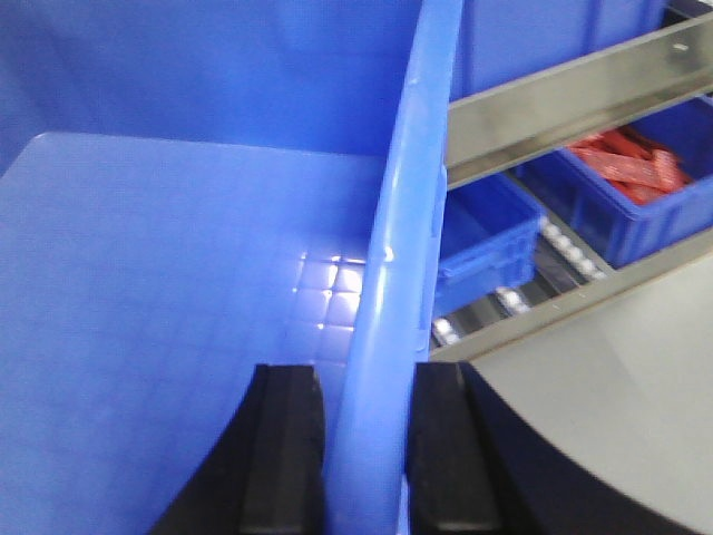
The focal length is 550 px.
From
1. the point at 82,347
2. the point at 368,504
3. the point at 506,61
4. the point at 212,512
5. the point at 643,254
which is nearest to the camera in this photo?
the point at 212,512

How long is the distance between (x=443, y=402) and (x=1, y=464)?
243 millimetres

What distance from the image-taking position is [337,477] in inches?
4.19

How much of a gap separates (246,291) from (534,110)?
1.304 ft

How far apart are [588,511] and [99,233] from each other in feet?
1.159

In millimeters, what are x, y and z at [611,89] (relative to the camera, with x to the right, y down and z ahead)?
(274, -172, 601)

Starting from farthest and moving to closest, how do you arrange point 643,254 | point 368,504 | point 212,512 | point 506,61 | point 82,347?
point 643,254
point 506,61
point 82,347
point 368,504
point 212,512

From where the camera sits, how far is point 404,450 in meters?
0.106

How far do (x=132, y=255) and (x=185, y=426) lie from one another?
11.8 cm

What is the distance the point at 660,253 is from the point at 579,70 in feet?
1.745

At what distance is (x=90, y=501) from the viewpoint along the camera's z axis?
265 mm

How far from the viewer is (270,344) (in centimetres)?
28.1

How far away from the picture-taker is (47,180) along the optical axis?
38.5cm

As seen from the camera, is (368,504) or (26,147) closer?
(368,504)

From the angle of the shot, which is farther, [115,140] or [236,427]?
[115,140]

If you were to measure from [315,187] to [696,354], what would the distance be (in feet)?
3.360

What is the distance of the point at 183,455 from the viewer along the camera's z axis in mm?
271

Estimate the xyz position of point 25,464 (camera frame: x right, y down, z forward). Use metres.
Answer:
(-0.169, 0.110, 0.283)

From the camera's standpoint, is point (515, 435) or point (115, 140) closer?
point (515, 435)

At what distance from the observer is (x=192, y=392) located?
29.6 centimetres

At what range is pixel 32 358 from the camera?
31.1 centimetres

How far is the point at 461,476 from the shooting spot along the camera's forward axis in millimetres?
84

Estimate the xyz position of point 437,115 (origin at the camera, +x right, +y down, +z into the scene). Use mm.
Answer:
(26, -44, 183)
